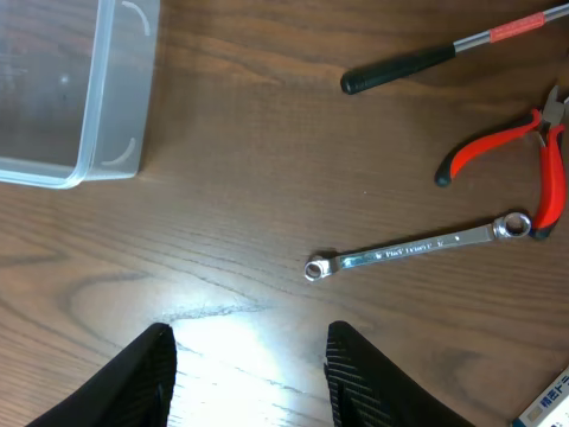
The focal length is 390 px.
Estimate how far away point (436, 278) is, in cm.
29.1
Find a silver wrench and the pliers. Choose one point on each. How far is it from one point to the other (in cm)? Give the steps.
Silver wrench: at (512, 225), depth: about 27.7 cm
Pliers: at (541, 122), depth: about 27.0 cm
Difference across the image: about 7.5 cm
Depth difference = 27.7 - 27.0 = 0.7 cm
Straight-line distance = sqrt(difference across the image^2 + depth difference^2) = sqrt(7.5^2 + 0.7^2) = 7.5 cm
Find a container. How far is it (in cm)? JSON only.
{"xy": [8, 78], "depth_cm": 36.4}
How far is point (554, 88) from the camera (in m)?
0.27
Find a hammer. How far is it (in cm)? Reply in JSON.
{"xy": [370, 76], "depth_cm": 29.2}
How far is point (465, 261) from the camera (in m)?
0.29
